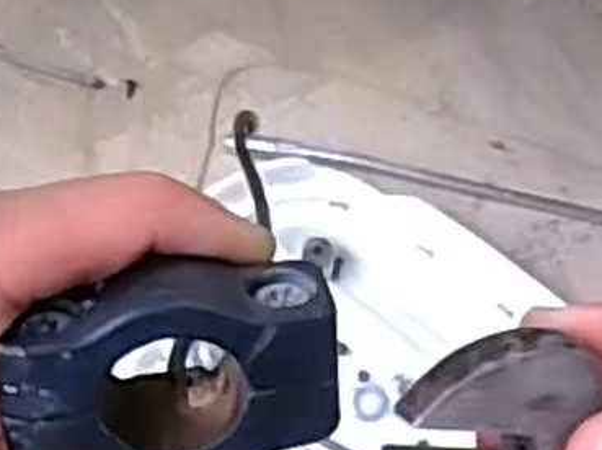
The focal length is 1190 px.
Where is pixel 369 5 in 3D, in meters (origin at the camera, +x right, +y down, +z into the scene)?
(0.049, -0.157, 0.860)

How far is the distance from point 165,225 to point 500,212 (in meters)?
0.636

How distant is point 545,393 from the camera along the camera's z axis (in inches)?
7.84

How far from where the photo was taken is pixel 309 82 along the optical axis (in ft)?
2.720

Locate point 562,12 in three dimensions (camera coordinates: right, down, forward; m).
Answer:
(0.186, -0.151, 0.854)

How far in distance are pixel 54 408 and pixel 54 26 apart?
0.707m

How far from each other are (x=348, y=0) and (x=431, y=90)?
94 millimetres

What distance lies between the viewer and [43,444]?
0.175 metres

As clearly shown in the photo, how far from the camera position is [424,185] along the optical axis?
79.7 cm

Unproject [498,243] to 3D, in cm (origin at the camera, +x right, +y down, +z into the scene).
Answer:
(12.9, 1.2, 78.1)

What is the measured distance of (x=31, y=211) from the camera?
6.70 inches

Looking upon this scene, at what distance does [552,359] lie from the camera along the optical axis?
0.656 feet

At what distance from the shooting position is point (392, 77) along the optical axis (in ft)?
2.734

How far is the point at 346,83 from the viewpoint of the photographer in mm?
829

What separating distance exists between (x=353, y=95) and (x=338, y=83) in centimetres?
1.4

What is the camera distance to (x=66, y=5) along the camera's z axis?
2.794ft

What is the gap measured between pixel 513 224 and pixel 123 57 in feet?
0.954
